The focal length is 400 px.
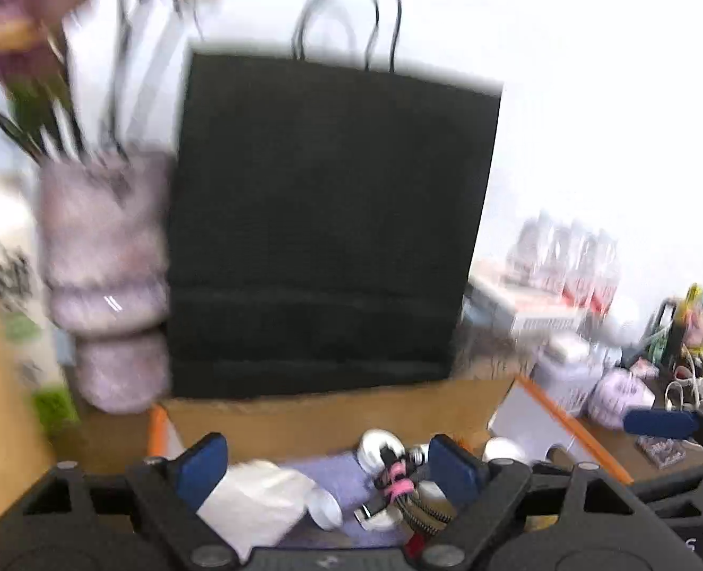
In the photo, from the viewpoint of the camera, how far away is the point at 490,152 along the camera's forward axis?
11.76 inches

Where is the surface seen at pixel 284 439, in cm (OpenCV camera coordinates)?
(-4.9, 11.3, 27.1)

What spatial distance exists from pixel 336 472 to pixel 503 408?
0.615ft

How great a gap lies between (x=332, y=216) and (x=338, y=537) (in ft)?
0.780

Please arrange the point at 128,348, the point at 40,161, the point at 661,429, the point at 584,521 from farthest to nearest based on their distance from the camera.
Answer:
the point at 128,348
the point at 40,161
the point at 661,429
the point at 584,521

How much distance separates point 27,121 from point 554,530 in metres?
0.351

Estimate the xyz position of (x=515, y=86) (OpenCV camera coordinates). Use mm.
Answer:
(191, -240, 392)

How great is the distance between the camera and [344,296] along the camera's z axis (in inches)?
12.82

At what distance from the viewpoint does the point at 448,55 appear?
36.6cm

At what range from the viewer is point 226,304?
0.306m

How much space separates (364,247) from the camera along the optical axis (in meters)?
0.314

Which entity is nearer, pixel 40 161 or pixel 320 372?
pixel 40 161

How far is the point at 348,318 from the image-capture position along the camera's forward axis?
33.3cm

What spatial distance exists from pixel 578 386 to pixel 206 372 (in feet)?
1.352

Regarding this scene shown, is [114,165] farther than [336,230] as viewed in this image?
No

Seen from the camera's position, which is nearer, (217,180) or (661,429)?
(661,429)

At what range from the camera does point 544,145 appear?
42.6cm

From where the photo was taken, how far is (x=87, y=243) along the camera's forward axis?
243 mm

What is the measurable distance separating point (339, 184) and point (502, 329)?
0.592 ft

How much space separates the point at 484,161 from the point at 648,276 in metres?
0.488

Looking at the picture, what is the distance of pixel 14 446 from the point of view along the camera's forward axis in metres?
0.093

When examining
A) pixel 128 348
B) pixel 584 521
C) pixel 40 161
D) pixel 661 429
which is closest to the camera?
pixel 584 521

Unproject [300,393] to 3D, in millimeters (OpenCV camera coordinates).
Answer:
(-46, 98, 348)
